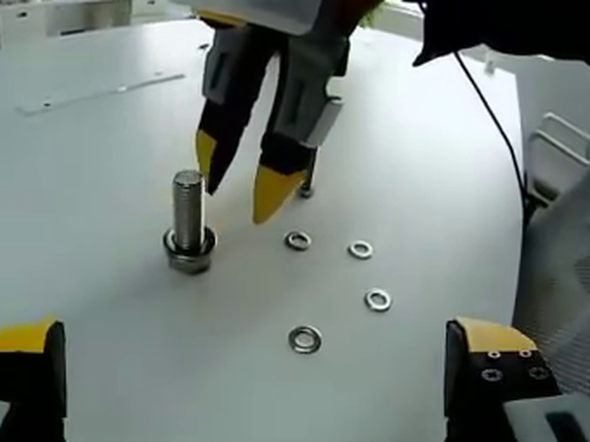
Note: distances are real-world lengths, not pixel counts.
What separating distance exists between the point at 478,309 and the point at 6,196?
402mm

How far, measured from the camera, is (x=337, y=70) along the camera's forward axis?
0.193m

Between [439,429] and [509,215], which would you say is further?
[509,215]

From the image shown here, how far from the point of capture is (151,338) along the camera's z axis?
0.190 metres

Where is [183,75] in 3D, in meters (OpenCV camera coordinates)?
(-0.195, -0.256, 0.589)

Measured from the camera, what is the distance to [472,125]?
0.626 m

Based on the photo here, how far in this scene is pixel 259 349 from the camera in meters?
0.201

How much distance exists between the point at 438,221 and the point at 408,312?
133 mm

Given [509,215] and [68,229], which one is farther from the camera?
[509,215]

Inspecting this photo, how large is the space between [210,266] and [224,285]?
0.020 metres

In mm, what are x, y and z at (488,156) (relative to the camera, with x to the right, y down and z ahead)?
(305, -88, 510)

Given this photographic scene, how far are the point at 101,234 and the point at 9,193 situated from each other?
11.5 centimetres

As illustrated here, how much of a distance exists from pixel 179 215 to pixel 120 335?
0.267 feet

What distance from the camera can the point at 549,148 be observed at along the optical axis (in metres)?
1.174

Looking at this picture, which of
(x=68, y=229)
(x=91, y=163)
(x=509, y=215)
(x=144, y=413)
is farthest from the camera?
(x=509, y=215)

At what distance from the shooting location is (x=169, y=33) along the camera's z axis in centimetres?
91.5

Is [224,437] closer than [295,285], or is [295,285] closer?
[224,437]

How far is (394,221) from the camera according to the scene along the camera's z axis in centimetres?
32.9

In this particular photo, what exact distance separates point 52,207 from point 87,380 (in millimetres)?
166

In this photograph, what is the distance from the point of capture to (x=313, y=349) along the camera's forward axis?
0.208 m

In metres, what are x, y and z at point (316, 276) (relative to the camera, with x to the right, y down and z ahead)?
(0.016, 0.039, 0.257)

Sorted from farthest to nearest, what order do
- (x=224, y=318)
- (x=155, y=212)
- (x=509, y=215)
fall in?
(x=509, y=215)
(x=155, y=212)
(x=224, y=318)

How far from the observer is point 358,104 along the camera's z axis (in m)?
0.593
